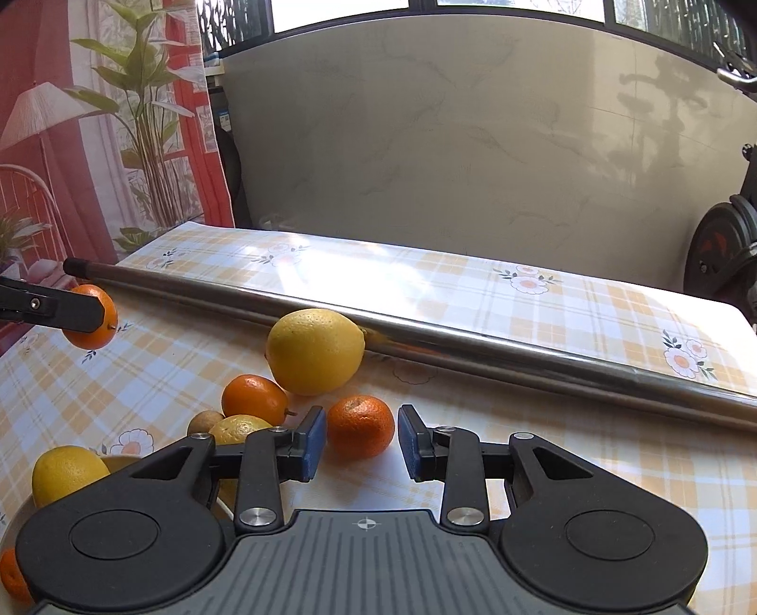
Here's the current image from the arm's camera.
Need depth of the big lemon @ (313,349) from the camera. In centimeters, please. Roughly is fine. 20 cm.
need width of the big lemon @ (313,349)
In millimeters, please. 61 mm.
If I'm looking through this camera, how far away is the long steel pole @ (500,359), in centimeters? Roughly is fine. 21 cm.
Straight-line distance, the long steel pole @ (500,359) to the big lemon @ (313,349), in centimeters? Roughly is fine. 12 cm.
